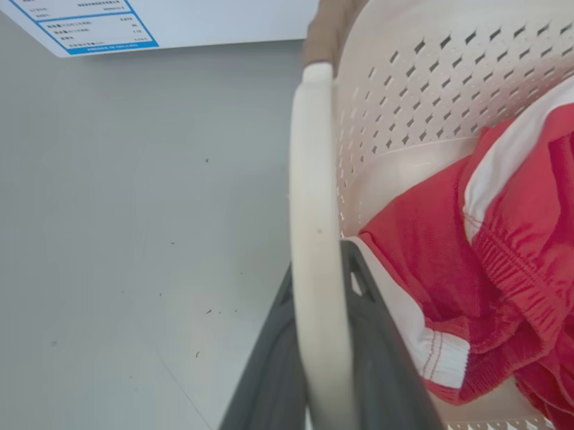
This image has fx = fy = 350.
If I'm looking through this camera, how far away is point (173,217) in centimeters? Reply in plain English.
Point (173,217) sits 26.3 cm from the camera.
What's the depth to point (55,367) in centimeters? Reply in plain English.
The scene depth at point (55,367) is 25.7 cm.
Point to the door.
This image doesn't seem to have a door in it.
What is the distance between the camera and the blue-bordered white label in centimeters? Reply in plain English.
The blue-bordered white label is at a depth of 21.8 cm.
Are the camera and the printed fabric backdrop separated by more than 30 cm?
I can't find the printed fabric backdrop in this picture.
